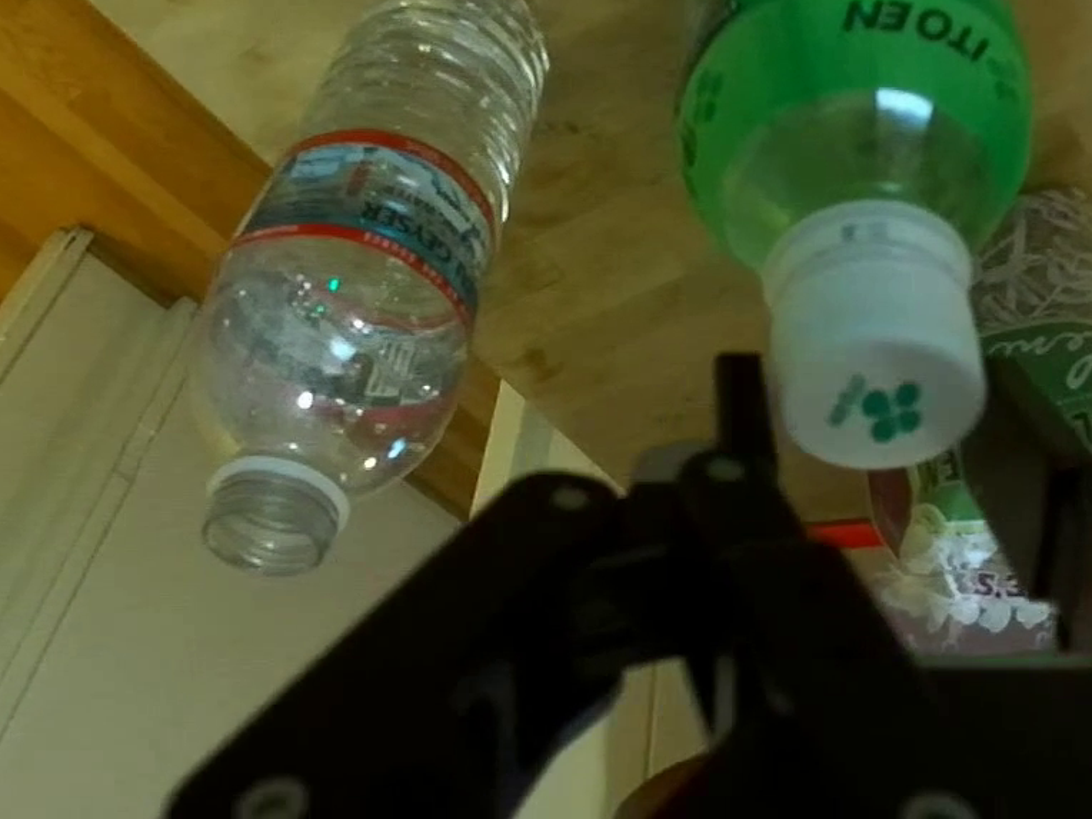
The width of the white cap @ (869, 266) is 1.1 inches.
